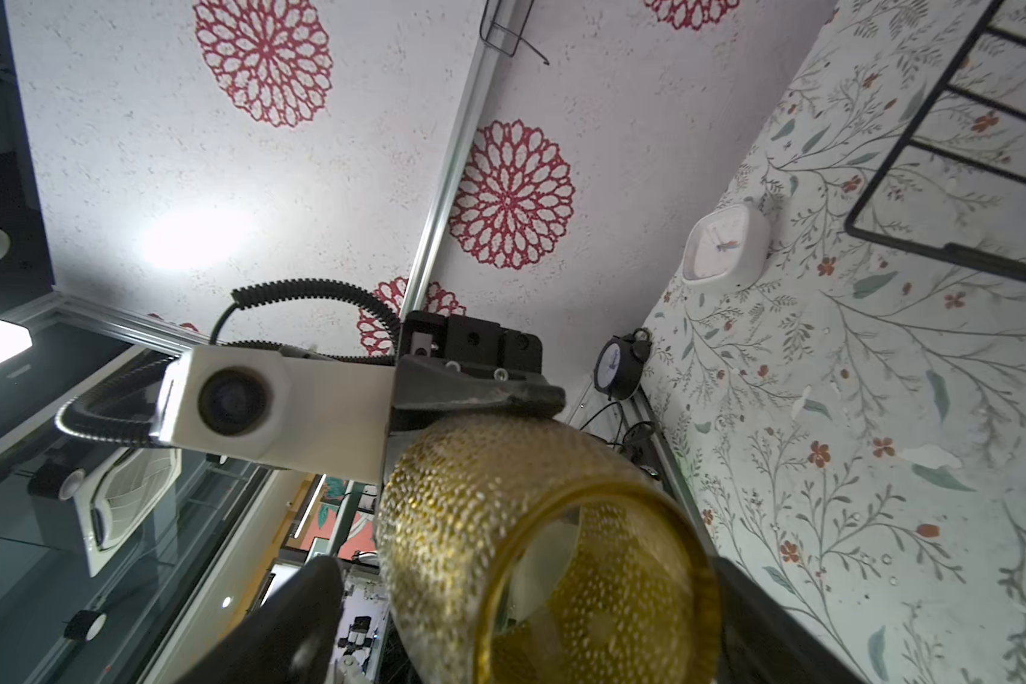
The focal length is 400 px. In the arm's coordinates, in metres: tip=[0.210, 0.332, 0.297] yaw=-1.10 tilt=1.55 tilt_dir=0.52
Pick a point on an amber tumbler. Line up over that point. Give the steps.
Amber tumbler: pixel (510, 511)
Spot straight below the gripper: (522, 582)
Gap right in the image ≈ 0.029 m (measured in the arm's xy plane; from this camera angle, the point appears left of the landing spot)
Gap up in the image ≈ -0.008 m (measured in the arm's xy plane; from this camera angle, the point appears above the landing spot)
Image right, in the arm's axes = (cos(yaw), sin(yaw)) = (cos(-1.10), sin(-1.10)) = (0.454, -0.891)
Image up, in the arm's axes = (-sin(yaw), cos(yaw)) = (0.891, 0.454)
Move = gap right · image right + gap up · image up = 0.029 · (0.454, -0.891) + (-0.008) · (0.891, 0.454) = (0.006, -0.029) m
Target = tip + move = (0.210, 0.332) + (0.006, -0.029) = (0.216, 0.303) m
Distance to move = √(0.006² + (-0.029)²) = 0.030 m
Lined up to begin with (within 0.02 m)? 0.030 ≥ 0.02, so no
